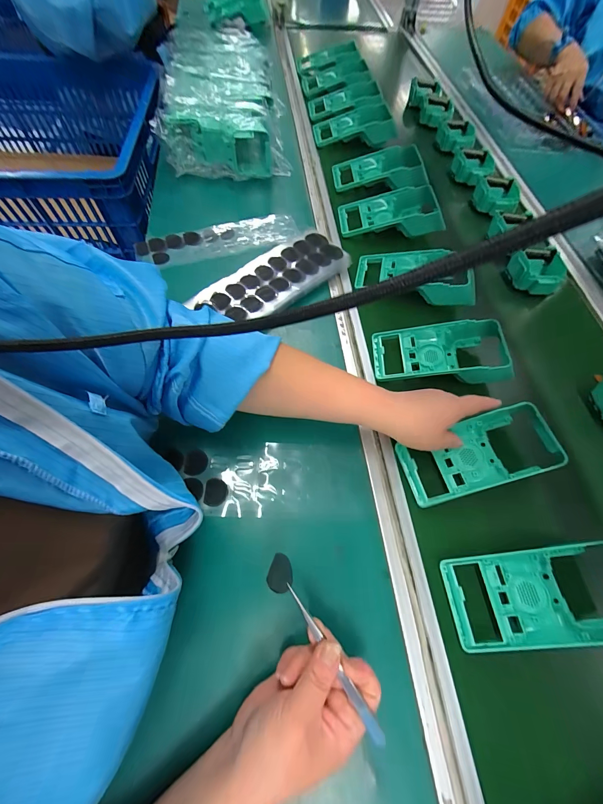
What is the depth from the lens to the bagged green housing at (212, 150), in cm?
61.9
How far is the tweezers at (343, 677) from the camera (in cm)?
24.7
